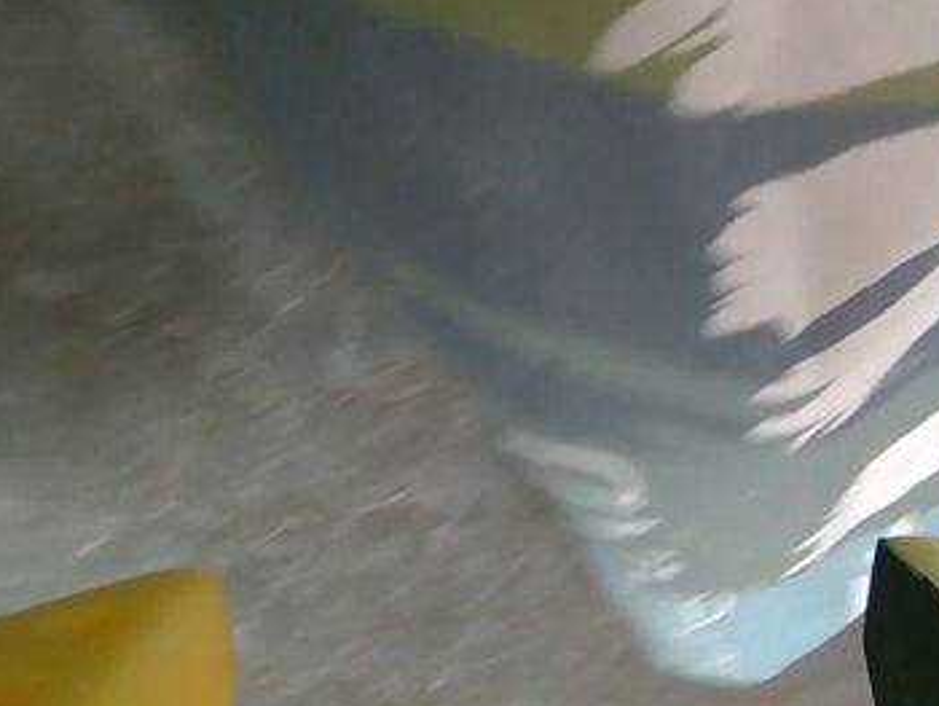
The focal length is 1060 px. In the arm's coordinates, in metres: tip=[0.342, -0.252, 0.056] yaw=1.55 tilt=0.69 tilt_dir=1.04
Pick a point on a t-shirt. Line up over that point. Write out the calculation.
T-shirt: at (814, 95)
Where the gripper would land: (324, 304)
Offset right in the picture ≈ 0.029 m
Offset up in the picture ≈ 0.040 m
Picture right, in the arm's axes = (cos(yaw), sin(yaw)) = (cos(1.55), sin(1.55)) = (0.021, 1.000)
Picture up, in the arm's axes = (-sin(yaw), cos(yaw)) = (-1.000, 0.021)
Move = offset right × picture right + offset up × picture up = 0.029 × (0.021, 1.000) + 0.040 × (-1.000, 0.021) = (-0.039, 0.030) m
New position = tip + move = (0.342, -0.252) + (-0.039, 0.030) = (0.303, -0.222) m
Length of the move = √((-0.039)² + 0.030²) = 0.049 m
Lined up already (within 0.02 m)? 0.049 ≥ 0.02, so no
